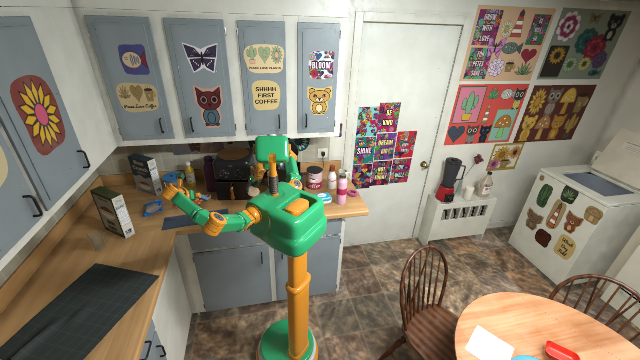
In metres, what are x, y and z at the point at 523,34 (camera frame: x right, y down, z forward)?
(1.636, -1.170, 2.392)

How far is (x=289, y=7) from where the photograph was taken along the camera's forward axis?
1683 mm

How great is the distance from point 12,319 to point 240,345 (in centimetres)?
128.8

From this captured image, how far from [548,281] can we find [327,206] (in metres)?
2.309

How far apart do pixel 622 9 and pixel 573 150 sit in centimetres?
130.5

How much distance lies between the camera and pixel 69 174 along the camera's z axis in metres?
1.330

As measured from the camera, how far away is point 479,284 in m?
2.716

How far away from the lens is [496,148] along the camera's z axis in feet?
9.542

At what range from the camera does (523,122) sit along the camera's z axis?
2823mm

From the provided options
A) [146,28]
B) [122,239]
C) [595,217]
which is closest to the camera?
[146,28]

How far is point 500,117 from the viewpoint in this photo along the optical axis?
2.739m

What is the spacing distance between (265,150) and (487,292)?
8.044 ft

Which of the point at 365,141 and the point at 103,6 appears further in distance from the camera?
the point at 365,141

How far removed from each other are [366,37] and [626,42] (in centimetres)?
243.8

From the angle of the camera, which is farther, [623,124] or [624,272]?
[623,124]

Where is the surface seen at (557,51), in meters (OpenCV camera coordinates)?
(2.022, -1.094, 2.533)

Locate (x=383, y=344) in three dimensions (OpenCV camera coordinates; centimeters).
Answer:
(46.7, 121.0, 218.9)

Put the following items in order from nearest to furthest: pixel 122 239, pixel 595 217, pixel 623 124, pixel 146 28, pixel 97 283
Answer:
pixel 97 283
pixel 146 28
pixel 122 239
pixel 595 217
pixel 623 124

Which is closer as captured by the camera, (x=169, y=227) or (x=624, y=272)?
(x=169, y=227)

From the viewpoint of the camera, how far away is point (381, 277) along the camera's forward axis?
9.015 ft

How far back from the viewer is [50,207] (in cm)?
120.2

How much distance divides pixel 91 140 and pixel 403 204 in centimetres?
254.4

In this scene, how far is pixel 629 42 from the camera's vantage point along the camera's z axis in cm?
264.3
